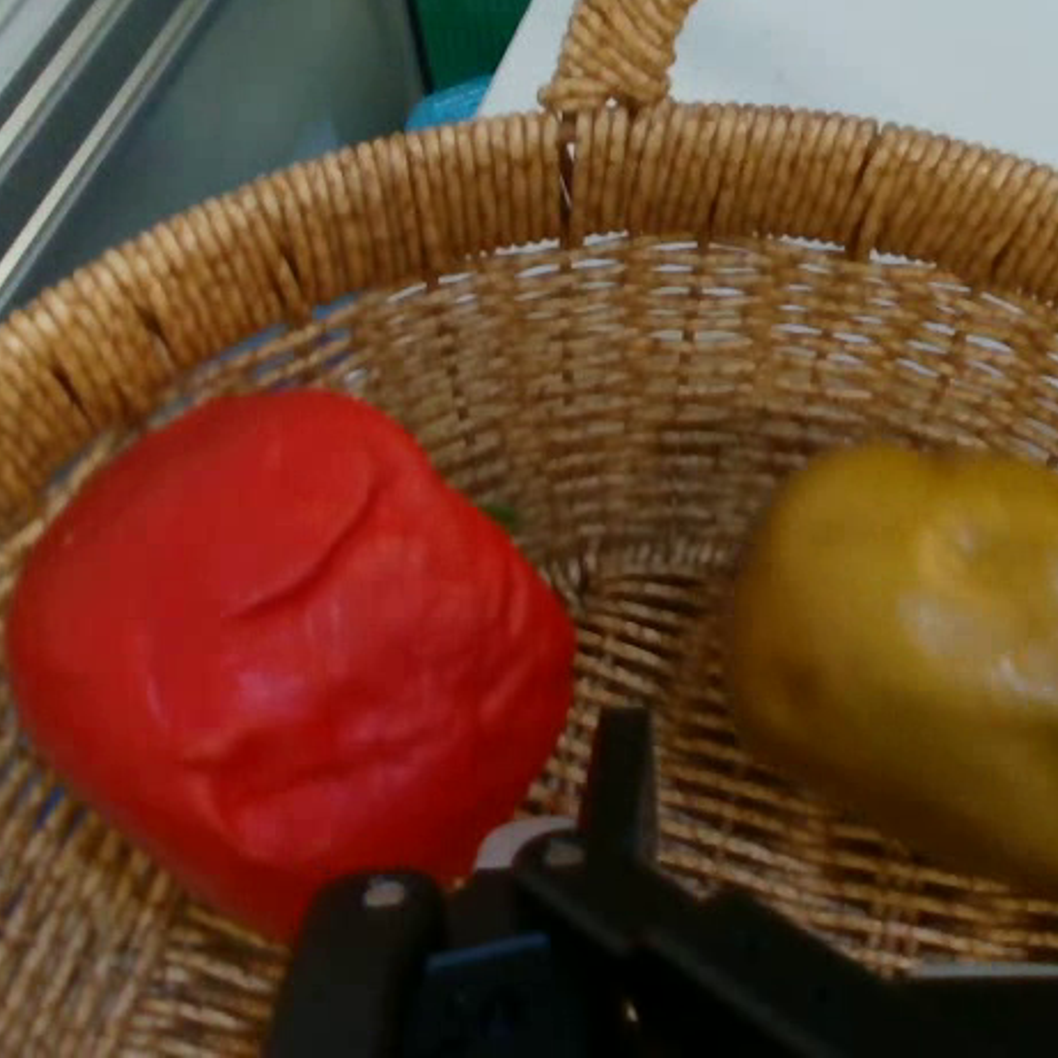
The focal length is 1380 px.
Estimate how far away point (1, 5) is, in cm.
37.7
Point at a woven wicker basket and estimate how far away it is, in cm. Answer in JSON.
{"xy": [884, 173], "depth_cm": 21.9}
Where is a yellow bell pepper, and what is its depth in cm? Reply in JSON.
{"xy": [1017, 666], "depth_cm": 19.0}
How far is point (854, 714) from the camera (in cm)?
20.1
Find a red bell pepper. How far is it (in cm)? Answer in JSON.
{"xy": [285, 625], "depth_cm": 17.6}
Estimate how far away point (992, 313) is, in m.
0.232
